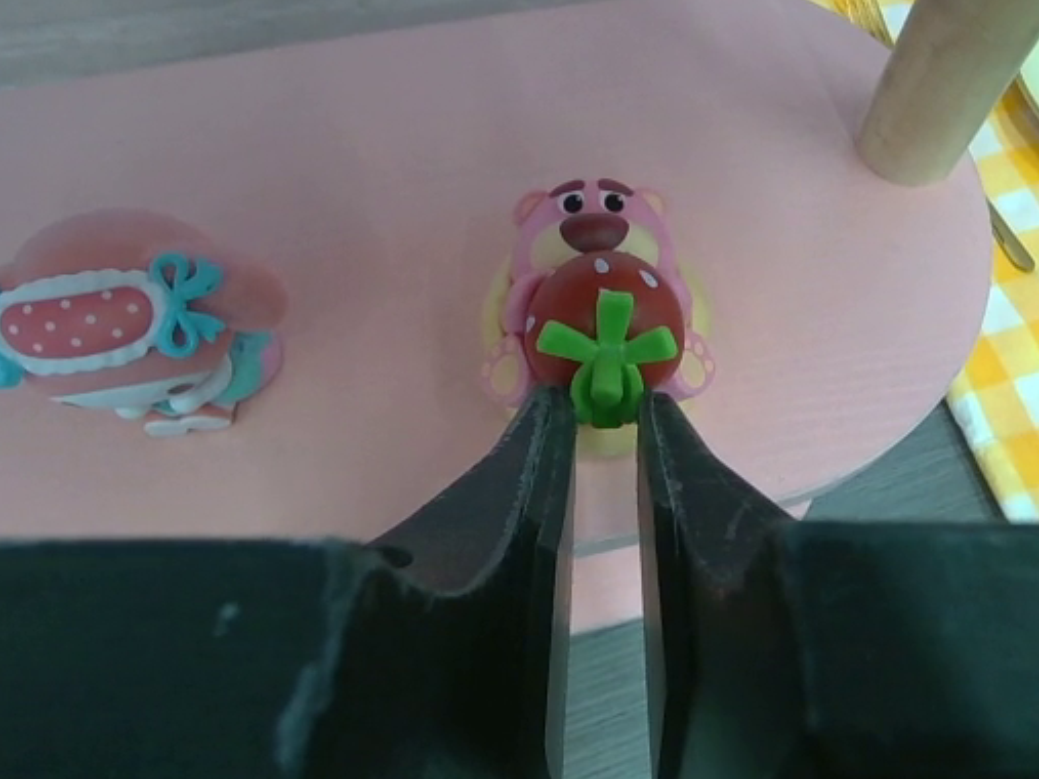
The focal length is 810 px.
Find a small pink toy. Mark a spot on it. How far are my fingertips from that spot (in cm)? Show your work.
Where the fingertips would meet: at (604, 411), depth ≈ 14.9 cm
Small pink toy: at (121, 312), depth ≈ 14.2 cm
Ahead = object depth − fingertip depth = 14.2 − 14.9 = -0.7 cm
Right of the fingertips ≈ -8.6 cm
Down from the fingertips ≈ -1.8 cm
Total distance = √(ahead² + right² + down²) = √((-0.7)² + (-8.6)² + (-1.8)²) = 8.8 cm
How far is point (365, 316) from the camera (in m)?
0.201
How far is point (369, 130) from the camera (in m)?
0.229
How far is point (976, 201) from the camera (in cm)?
22.5
